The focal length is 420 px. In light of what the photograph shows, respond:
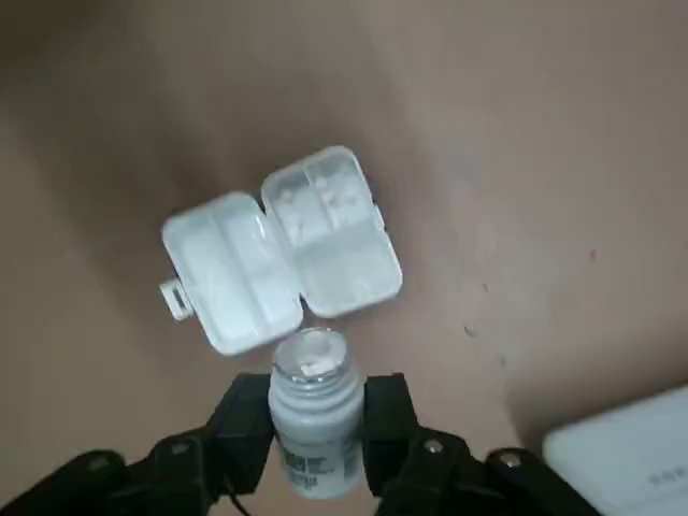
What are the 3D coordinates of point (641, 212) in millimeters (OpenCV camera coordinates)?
(206, -35, 288)

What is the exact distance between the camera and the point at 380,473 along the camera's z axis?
0.370 ft

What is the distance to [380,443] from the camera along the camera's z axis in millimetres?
109

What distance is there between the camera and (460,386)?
0.326 meters

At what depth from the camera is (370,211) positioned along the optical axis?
0.933 ft

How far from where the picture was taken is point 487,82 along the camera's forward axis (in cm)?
28.2

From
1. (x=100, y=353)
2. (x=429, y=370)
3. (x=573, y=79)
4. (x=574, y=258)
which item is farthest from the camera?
(x=100, y=353)

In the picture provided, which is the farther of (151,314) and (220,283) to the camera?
(151,314)

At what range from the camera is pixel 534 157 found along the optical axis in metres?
0.289

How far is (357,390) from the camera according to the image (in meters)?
0.125

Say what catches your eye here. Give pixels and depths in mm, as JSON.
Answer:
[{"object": "white medicine box", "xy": [285, 251], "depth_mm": 304}, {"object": "white medicine bottle", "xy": [314, 425], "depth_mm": 117}]

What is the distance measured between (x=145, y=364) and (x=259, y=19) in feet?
0.940

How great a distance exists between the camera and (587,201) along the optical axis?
0.290 meters

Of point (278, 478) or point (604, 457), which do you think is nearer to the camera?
point (604, 457)

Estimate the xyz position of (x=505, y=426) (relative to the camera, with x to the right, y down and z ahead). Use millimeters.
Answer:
(126, 130, 329)

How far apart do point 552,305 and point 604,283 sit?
0.040m

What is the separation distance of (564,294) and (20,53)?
0.444m

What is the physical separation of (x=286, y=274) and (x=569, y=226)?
0.207 metres
